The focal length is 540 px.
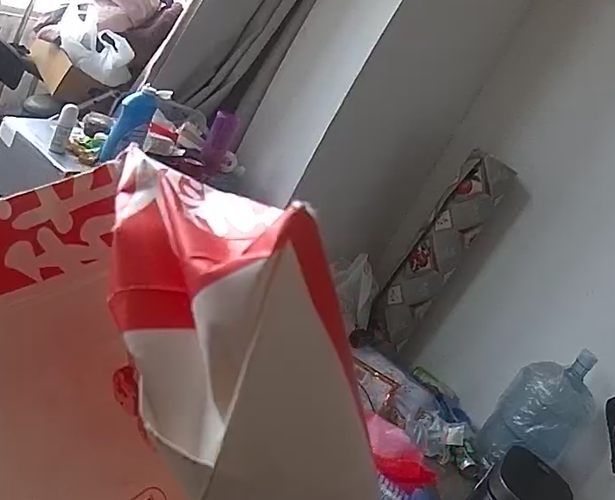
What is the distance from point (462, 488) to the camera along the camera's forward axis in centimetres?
137.1

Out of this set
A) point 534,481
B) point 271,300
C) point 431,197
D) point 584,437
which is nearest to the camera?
point 271,300

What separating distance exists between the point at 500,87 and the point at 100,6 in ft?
4.384

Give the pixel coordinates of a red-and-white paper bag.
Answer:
[6, 416]

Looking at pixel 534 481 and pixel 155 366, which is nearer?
pixel 155 366

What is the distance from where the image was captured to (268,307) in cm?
6.6

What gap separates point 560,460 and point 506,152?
1.050 m

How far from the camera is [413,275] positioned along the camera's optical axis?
68.99 inches

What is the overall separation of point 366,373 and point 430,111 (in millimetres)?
857

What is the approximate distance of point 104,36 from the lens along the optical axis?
1.451 meters

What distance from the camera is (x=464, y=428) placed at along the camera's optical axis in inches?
59.39

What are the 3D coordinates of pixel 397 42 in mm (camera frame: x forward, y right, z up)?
(1411, 234, 582)

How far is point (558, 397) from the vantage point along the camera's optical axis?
136.9 centimetres

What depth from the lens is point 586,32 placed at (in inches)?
62.60

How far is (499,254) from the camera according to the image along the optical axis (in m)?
1.739

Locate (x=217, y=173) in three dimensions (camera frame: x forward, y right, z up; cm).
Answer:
(142.8, -23.8, 20.9)

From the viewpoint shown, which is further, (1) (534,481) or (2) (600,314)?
(2) (600,314)

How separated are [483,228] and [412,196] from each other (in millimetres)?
306
